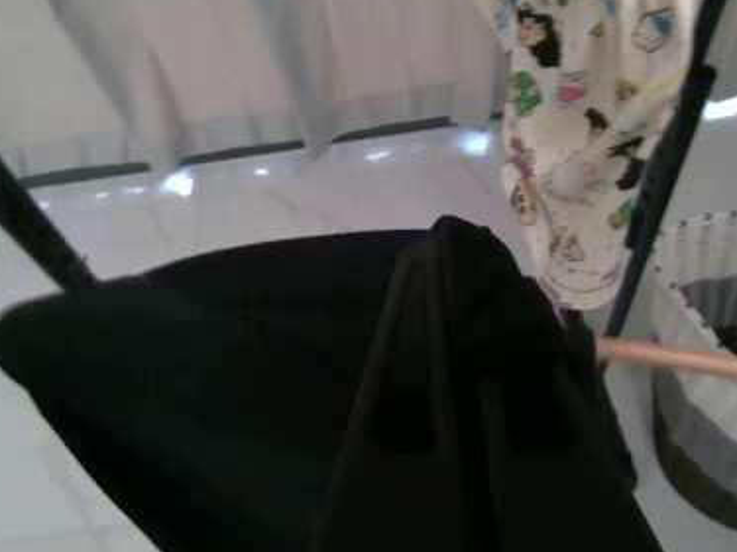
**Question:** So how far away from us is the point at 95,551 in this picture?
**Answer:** approximately 1172 millimeters

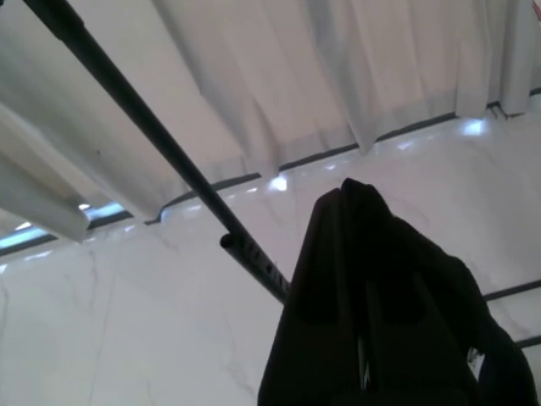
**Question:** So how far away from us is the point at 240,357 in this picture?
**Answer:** approximately 1256 millimeters

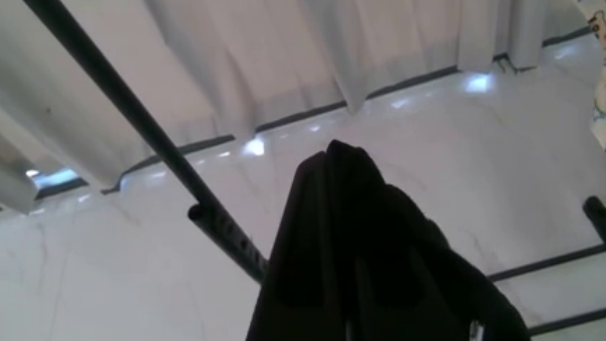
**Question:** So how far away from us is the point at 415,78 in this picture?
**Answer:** approximately 1515 millimeters

